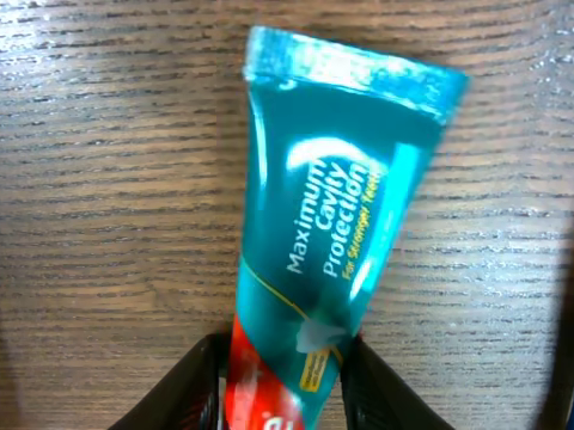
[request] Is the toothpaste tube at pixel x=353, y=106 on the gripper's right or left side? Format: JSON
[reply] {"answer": "right"}
